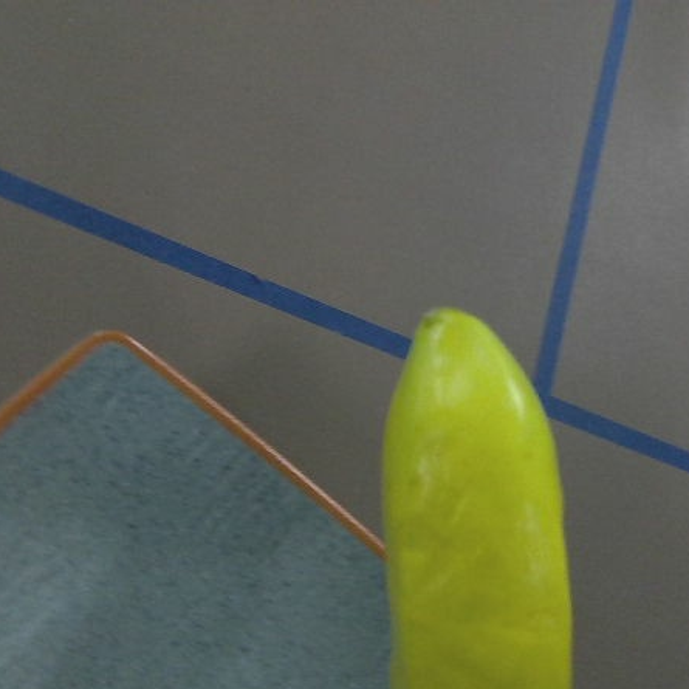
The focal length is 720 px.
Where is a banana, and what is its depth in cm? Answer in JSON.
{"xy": [479, 542], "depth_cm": 13.7}
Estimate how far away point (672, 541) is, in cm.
34.5
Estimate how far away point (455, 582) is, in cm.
13.6
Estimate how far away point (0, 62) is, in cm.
27.5
